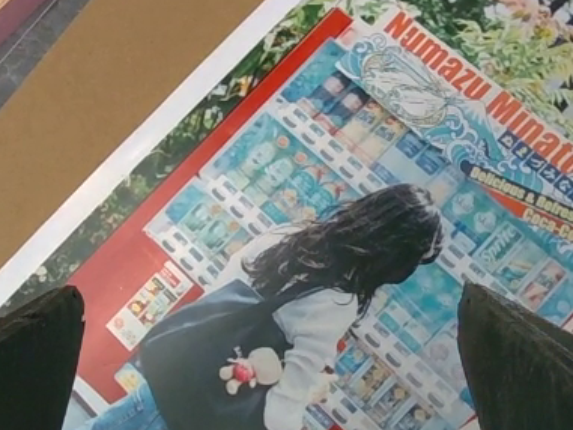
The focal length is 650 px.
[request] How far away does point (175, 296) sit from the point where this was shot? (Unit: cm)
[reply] Around 30.4 cm.
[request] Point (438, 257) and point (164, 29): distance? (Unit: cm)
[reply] Just about 18.0 cm.
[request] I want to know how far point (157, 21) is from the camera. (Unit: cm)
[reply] Around 33.9 cm.
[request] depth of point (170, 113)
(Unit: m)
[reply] It's about 0.326 m away.
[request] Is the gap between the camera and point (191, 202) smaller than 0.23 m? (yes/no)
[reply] No
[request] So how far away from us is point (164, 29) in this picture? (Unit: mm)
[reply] That's 337 mm.
